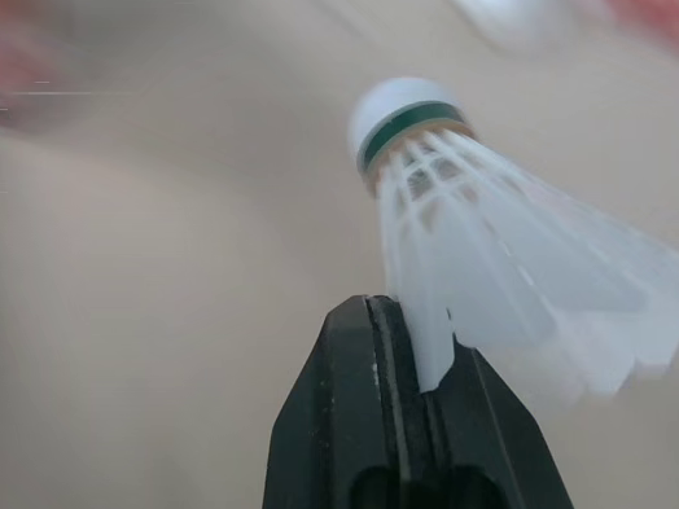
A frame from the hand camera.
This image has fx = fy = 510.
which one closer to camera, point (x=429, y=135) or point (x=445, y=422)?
Point (x=445, y=422), it seems.

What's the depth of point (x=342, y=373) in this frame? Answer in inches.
2.6 in or so.

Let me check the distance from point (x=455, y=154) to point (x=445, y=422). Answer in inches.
~2.2 in

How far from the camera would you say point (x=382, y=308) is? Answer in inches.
3.0 in.

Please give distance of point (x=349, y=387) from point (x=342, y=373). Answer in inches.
It comes to 0.1 in.

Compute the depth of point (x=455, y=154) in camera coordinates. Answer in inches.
It's roughly 3.9 in from the lens.

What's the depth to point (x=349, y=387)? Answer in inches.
It's roughly 2.5 in from the lens.

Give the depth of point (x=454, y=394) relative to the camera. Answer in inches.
About 2.5 in from the camera.

